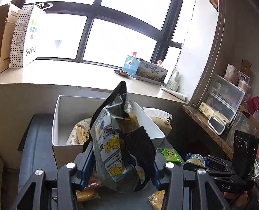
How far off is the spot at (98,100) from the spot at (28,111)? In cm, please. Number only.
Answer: 31.0
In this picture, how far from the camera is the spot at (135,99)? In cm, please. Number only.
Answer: 54.1
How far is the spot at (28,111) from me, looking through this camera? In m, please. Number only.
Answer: 0.327
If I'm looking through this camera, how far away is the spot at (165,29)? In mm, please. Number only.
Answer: 950
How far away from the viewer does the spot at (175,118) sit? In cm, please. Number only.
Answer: 78.5
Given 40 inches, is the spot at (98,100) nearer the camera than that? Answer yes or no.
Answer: Yes.
